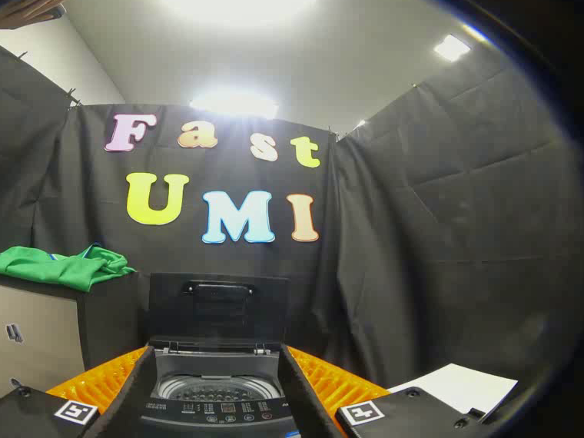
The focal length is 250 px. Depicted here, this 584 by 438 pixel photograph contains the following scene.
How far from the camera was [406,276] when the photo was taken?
1.01 m

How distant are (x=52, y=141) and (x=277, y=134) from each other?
135.8 centimetres

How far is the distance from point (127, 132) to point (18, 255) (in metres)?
1.24

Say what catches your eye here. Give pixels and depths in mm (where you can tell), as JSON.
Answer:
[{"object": "perforated drum", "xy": [217, 388], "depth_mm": 453}, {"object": "small top-loading washing machine", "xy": [217, 426], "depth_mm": 245}, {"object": "washing machine lid", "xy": [217, 307], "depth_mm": 563}, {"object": "box-shaped cabinet", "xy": [21, 333], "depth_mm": 167}, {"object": "white sheet", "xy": [459, 387]}, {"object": "clothes", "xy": [48, 266], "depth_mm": 222}]

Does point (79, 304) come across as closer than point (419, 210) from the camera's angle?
Yes

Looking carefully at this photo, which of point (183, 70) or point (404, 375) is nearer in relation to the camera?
point (404, 375)

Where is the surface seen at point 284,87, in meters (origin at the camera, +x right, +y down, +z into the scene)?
(0.033, -1.677, 2.467)

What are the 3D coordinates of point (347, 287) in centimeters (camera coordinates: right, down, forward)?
(27.9, 35.6, 114.6)

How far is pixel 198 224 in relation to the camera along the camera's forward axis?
1.17 m

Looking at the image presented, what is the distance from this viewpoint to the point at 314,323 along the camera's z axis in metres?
1.27

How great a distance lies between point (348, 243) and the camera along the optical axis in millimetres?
1286

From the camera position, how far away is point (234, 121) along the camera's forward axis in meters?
1.46

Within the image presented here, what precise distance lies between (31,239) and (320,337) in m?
1.62

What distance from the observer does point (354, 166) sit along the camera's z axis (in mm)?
1506

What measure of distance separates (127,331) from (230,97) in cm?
293.7

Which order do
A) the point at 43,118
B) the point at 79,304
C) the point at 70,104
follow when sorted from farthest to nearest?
1. the point at 70,104
2. the point at 43,118
3. the point at 79,304

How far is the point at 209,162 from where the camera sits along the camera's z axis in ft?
4.29

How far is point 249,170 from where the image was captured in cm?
135.8
